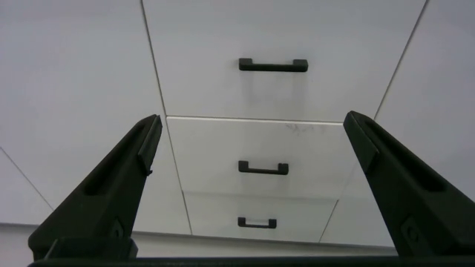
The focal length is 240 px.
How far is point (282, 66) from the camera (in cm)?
33.9
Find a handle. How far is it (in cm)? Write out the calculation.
Pixel: (299, 67)
Opposite edges: (239, 64), (307, 66)
Size in the image = sqrt((307 - 239)**2 + (66 - 64)**2) = 68 px
Real size ~ 9.6 cm
Distance from the camera = focal length * real size / size in the image = 240 * 9.6 / 68 = 33.9 cm
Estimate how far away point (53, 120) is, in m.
0.45
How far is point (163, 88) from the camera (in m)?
0.39
